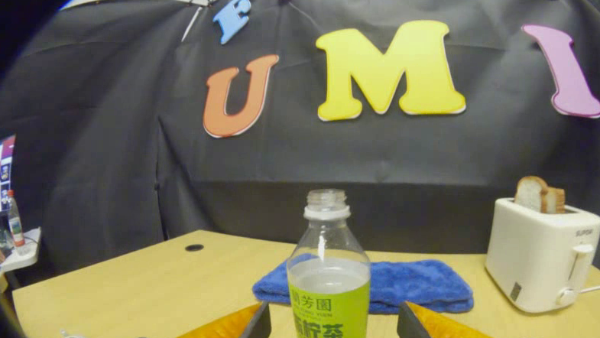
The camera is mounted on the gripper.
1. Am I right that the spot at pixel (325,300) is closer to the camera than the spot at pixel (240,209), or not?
Yes.
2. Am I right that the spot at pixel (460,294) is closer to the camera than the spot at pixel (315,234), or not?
No.
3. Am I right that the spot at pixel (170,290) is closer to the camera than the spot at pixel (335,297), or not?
No.
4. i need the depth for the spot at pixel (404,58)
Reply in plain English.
I'd estimate 0.516m.
